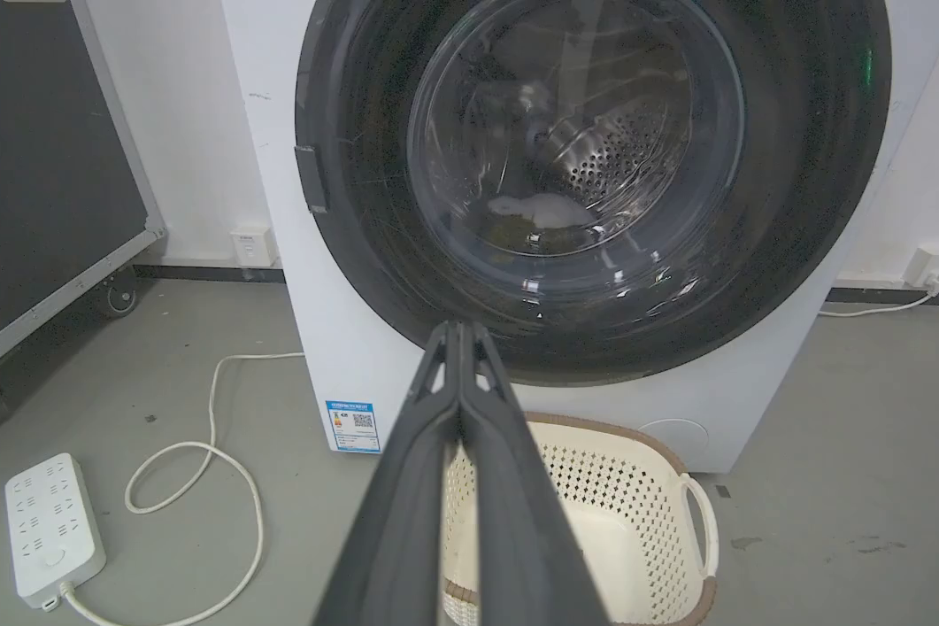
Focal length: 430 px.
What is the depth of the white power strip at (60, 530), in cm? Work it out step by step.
True size: about 11.1 cm
Edges: (12, 544), (94, 521)
Size in the image = sqrt((94 - 12)^2 + (544 - 521)^2) = 85 px
Distance = focal length * true size / size in the image = 430 * 11.1 / 85 = 56.2 cm
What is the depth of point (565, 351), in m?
0.473
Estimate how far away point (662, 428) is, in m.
0.587
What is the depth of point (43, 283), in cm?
80.1
